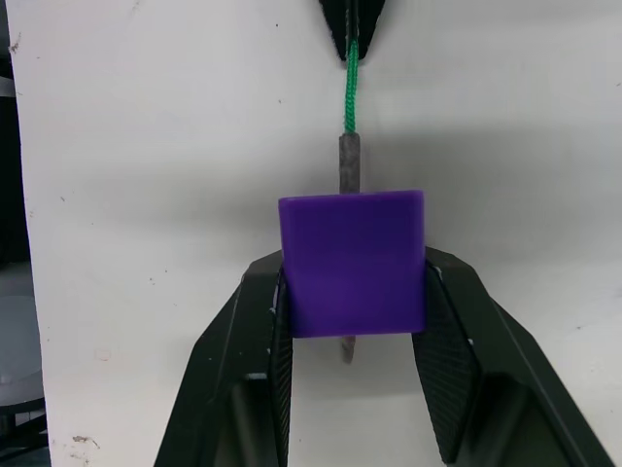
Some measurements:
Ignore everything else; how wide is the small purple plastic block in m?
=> 0.029 meters
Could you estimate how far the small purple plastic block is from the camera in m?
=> 0.076 meters
